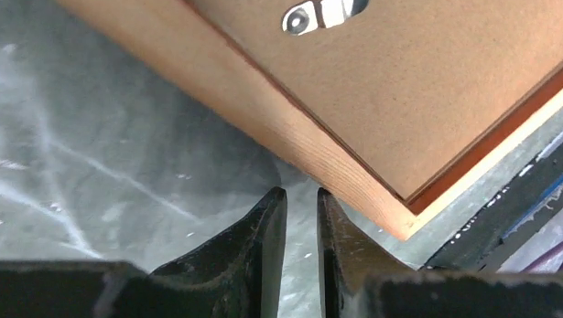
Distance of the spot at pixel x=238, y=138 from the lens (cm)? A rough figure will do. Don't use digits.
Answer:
Thirteen centimetres
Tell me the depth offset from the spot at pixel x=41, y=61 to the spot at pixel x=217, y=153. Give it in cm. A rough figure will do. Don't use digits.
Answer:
Four centimetres
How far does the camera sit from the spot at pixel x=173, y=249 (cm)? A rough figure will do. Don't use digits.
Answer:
Fifteen centimetres
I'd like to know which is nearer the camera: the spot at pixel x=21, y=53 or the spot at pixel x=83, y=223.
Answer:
The spot at pixel x=21, y=53
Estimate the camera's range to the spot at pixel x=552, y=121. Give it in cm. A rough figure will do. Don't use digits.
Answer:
Twenty-two centimetres
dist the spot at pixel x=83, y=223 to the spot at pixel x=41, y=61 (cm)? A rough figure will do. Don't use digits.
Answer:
Five centimetres
